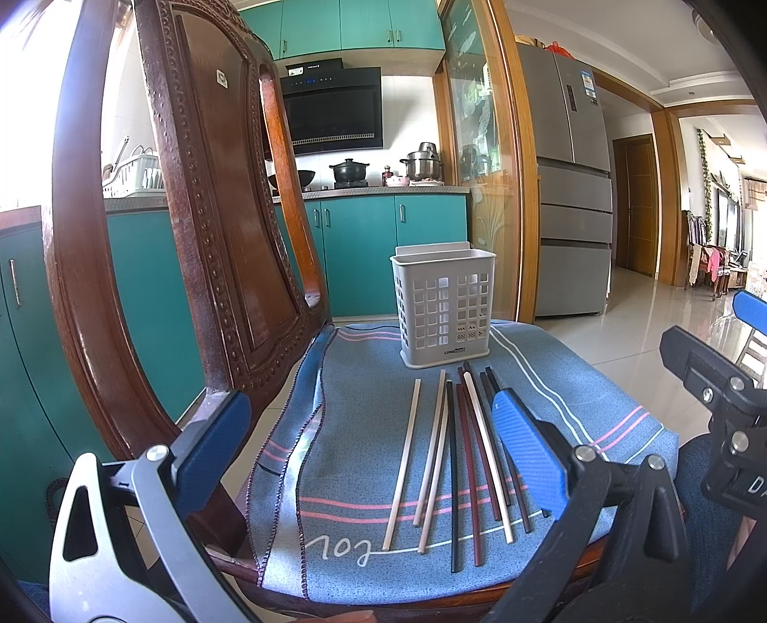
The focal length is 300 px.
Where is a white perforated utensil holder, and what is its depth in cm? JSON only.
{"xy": [444, 307], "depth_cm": 39.2}
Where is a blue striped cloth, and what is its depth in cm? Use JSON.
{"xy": [365, 432], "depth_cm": 28.9}
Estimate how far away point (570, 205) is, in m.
1.41
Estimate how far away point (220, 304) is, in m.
0.22
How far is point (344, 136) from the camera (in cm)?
179.4
